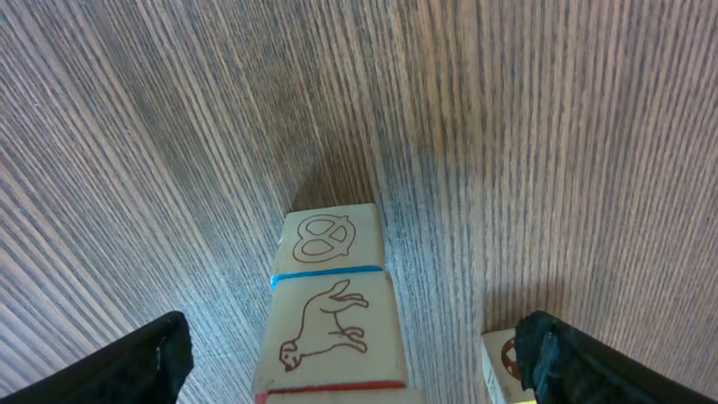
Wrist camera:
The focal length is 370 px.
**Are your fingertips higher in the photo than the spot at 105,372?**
yes

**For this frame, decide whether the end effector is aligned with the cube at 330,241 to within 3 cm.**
yes

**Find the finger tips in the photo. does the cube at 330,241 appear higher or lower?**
higher

